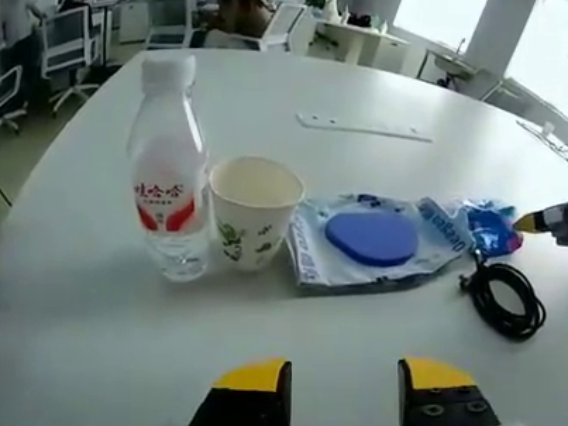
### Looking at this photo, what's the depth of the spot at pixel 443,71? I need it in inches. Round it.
Somewhere near 104in.

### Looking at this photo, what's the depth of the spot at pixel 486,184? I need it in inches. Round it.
Somewhere near 19in.

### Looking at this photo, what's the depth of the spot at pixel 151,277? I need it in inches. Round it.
Somewhere near 9in.

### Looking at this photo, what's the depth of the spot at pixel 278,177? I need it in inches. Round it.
Somewhere near 10in.

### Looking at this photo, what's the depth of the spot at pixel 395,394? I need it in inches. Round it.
Somewhere near 7in.

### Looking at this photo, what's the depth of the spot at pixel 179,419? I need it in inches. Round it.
Somewhere near 6in.

